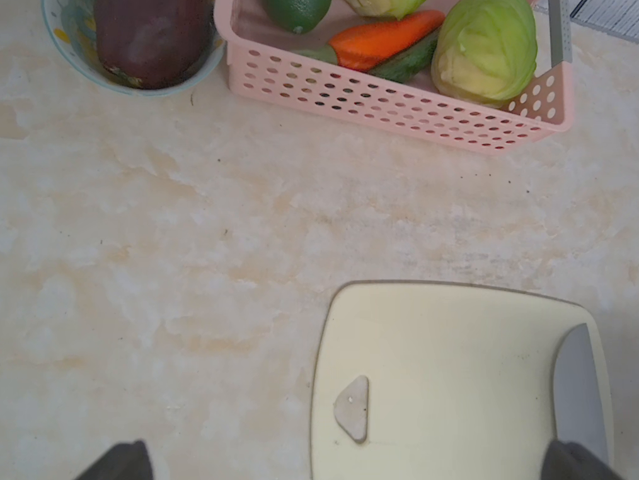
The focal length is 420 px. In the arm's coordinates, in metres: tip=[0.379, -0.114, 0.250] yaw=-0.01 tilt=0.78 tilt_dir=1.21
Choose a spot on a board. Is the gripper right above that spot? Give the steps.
Board: at (435, 390)
Spot straight below the gripper: (224, 359)
Error right in the image ≈ 0.172 m
Error up in the image ≈ -0.027 m
Image right, in the arm's axes = (cos(yaw), sin(yaw)) = (cos(-0.01), sin(-0.01)) = (1.000, -0.010)
Image up, in the arm's axes = (-sin(yaw), cos(yaw)) = (0.010, 1.000)
Move = error right * image right + error up * image up = 0.172 * (1.000, -0.010) + (-0.027) * (0.010, 1.000) = (0.172, -0.029) m
New position = tip + move = (0.379, -0.114) + (0.172, -0.029) = (0.551, -0.143) m
Length of the move = sqrt(0.172^2 + (-0.029)^2) = 0.174 m
Lined up (within 0.02 m)? 0.174 >= 0.02, so no
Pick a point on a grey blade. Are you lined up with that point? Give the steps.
Grey blade: at (578, 390)
Spot straight below the gripper: (224, 359)
Error right in the image ≈ 0.325 m
Error up in the image ≈ -0.035 m
Image right, in the arm's axes = (cos(yaw), sin(yaw)) = (cos(-0.01), sin(-0.01)) = (1.000, -0.010)
Image up, in the arm's axes = (-sin(yaw), cos(yaw)) = (0.010, 1.000)
Move = error right * image right + error up * image up = 0.325 * (1.000, -0.010) + (-0.035) * (0.010, 1.000) = (0.325, -0.038) m
New position = tip + move = (0.379, -0.114) + (0.325, -0.038) = (0.704, -0.152) m
Length of the move = sqrt(0.325^2 + (-0.038)^2) = 0.327 m
Lined up (within 0.02 m)? 0.327 >= 0.02, so no
